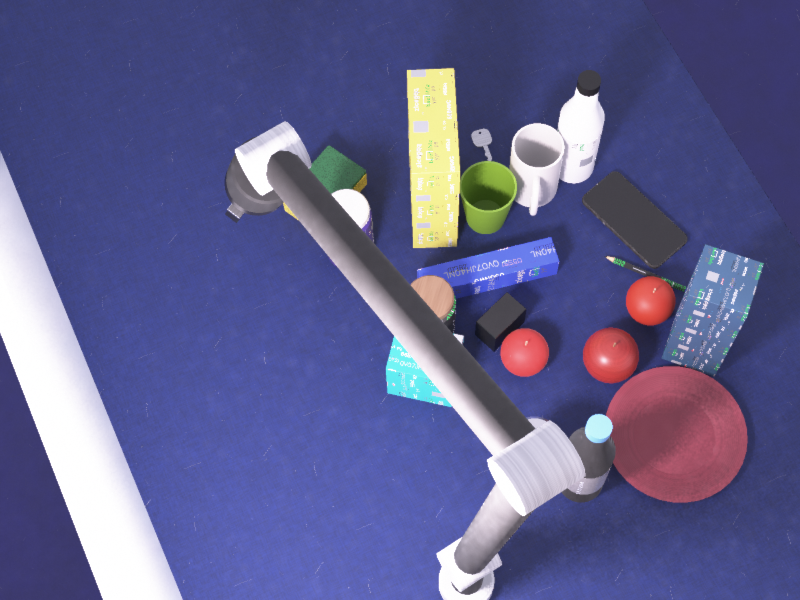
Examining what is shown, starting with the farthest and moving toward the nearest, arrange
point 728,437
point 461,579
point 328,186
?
point 328,186
point 728,437
point 461,579

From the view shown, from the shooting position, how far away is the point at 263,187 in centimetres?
143.2

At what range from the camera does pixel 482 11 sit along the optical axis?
217.1cm

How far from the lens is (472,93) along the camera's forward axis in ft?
6.944

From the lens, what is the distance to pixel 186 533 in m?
1.869

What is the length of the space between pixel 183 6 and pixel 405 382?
2.346 feet

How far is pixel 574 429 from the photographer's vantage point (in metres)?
1.914

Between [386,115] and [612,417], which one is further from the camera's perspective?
[386,115]

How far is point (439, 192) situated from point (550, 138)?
213mm

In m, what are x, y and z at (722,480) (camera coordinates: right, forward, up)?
(0.419, 1.870, -0.235)

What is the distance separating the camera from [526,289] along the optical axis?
199.4 cm

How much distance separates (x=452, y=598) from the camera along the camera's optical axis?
5.892ft

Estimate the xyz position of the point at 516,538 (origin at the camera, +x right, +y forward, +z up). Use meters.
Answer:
(0.151, 1.859, -0.308)

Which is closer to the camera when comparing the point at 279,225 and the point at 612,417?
the point at 612,417

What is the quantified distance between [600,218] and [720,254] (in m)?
0.288

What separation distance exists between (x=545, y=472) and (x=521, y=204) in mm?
968

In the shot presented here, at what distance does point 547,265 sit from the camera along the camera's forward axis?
6.445ft
